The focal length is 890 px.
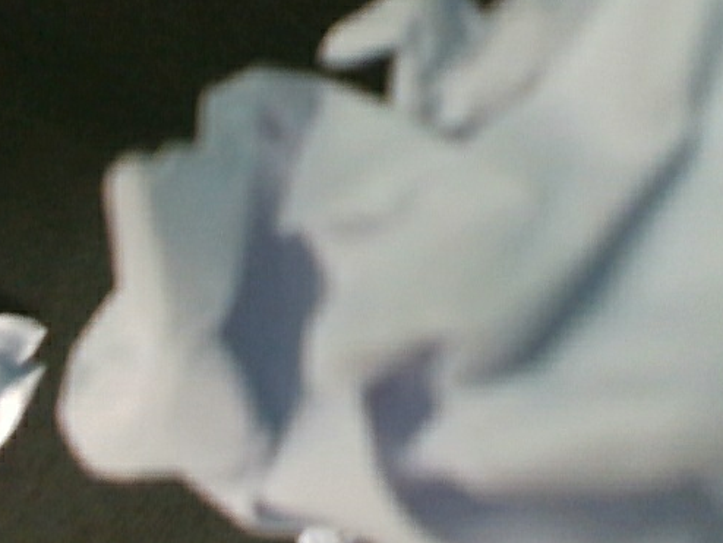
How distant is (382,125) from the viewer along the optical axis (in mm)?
172

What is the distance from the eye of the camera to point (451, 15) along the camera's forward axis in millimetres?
170

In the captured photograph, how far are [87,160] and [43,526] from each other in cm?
7.2

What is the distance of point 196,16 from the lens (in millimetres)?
173

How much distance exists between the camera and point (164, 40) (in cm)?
17.4

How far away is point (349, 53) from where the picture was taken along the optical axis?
172 millimetres

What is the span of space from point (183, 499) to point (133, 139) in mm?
71

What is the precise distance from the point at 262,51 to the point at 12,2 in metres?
0.049

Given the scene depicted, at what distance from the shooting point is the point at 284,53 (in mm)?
172

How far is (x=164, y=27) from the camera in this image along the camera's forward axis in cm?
17.4

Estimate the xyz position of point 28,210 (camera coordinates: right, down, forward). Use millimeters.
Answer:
(-64, -12, 176)

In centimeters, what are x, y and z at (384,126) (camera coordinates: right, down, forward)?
(0.4, -2.8, 17.2)

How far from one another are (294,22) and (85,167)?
4.9 centimetres

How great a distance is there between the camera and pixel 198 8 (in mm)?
173
